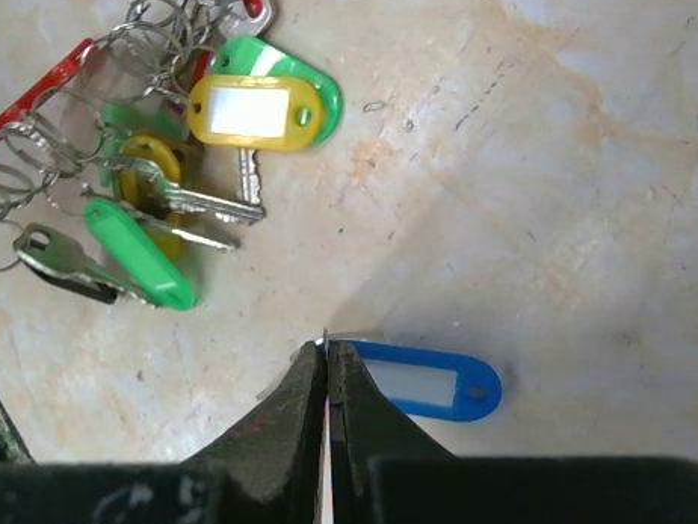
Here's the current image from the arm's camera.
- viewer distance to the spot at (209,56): 19.4 centimetres
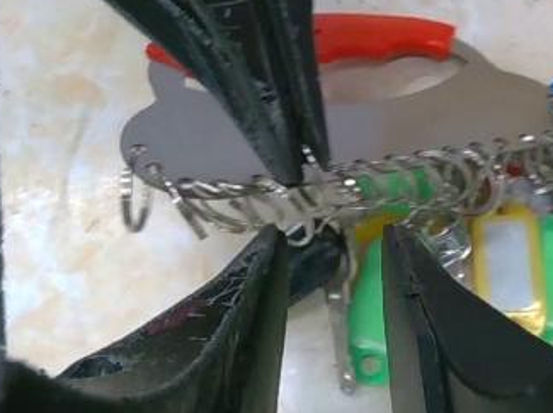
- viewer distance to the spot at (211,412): 6.8 centimetres
